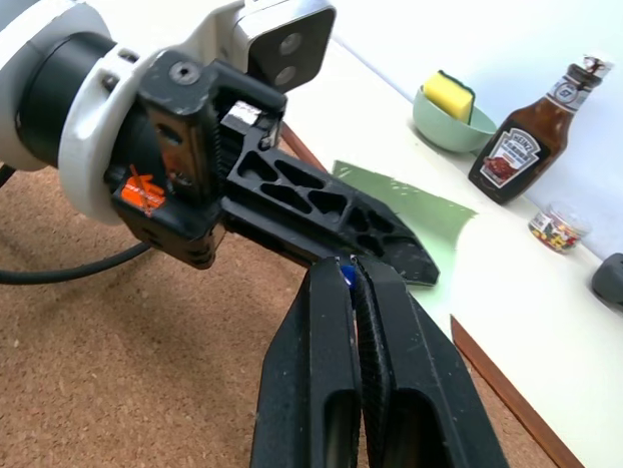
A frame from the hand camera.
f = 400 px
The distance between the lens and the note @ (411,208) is 15.3 centimeters.
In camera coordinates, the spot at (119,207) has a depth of 11.7 centimeters.
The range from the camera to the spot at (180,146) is 9.3 centimeters.
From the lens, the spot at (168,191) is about 11.8 centimeters away.
